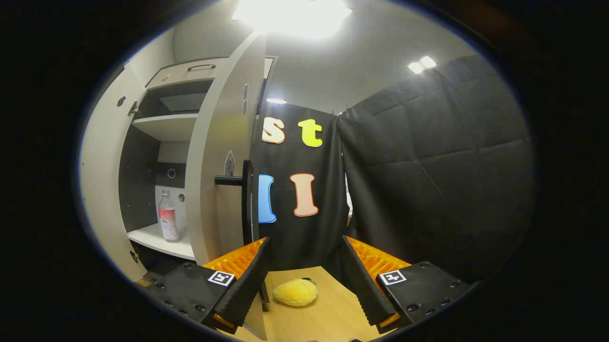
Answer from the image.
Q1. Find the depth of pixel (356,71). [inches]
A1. Approximately 46.9in.

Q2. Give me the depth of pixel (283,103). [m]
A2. It's 1.083m away.

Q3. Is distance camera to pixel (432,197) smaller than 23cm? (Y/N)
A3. N

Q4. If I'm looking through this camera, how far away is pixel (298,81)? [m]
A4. The depth is 1.280m.

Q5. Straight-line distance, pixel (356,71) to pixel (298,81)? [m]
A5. About 0.640m apart.

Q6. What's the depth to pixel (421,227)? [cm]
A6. It's about 51.1cm away.

